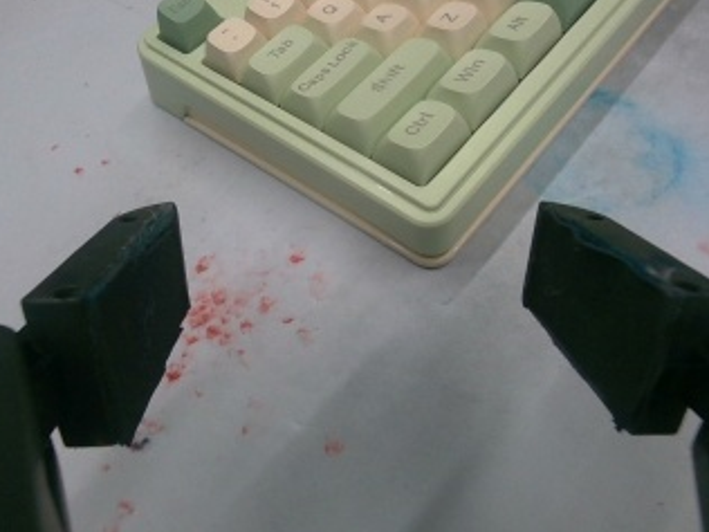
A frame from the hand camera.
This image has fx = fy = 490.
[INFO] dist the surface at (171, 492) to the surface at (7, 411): 8 cm
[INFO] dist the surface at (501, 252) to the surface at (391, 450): 6 cm
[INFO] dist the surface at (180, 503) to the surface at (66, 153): 16 cm
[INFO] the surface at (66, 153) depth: 20 cm
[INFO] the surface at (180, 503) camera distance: 12 cm
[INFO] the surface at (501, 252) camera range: 14 cm
